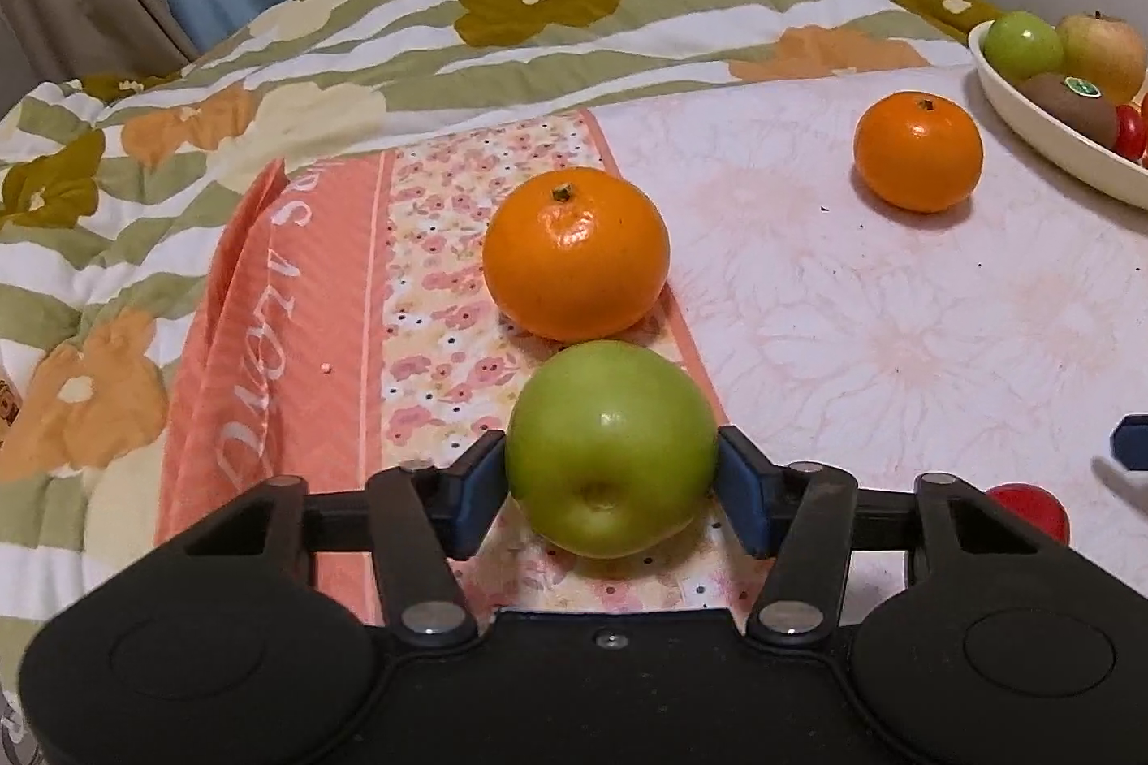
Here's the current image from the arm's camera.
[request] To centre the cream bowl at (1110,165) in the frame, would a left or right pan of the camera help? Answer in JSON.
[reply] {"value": "right"}
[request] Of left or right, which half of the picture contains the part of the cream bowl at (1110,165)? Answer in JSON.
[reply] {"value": "right"}
